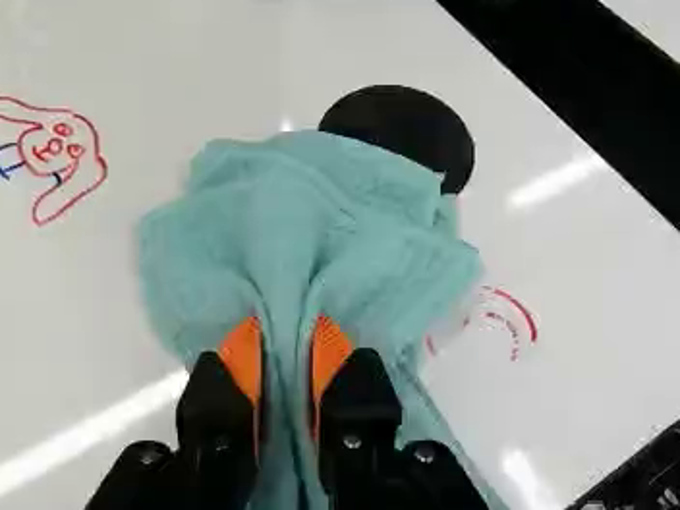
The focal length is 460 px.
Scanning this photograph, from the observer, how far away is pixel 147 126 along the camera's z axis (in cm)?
26.1

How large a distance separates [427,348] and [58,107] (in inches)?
9.91

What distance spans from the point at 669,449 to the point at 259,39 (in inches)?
35.41

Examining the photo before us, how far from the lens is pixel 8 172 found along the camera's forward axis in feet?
0.779

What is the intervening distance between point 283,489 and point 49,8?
336 millimetres

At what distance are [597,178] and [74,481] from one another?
0.304 metres

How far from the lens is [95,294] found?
0.215 meters

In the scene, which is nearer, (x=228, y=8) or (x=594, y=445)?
(x=594, y=445)

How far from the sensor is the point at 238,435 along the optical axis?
4.80 inches

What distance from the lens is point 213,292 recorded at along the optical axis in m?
0.192

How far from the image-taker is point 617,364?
0.231 metres

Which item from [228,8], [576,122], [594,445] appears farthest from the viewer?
[576,122]

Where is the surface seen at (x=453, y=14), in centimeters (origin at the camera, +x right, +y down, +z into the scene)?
(8.0, -17.5, 35.0)

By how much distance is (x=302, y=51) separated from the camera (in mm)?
297

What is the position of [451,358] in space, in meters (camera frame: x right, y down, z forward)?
(0.050, 0.048, 0.223)

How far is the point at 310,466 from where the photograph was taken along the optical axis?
0.152 m

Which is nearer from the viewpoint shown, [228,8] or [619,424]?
[619,424]

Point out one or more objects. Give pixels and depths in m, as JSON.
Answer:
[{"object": "flat black disc", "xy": [408, 126], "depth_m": 0.277}, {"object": "flat drawing", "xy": [56, 145], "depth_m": 0.248}]
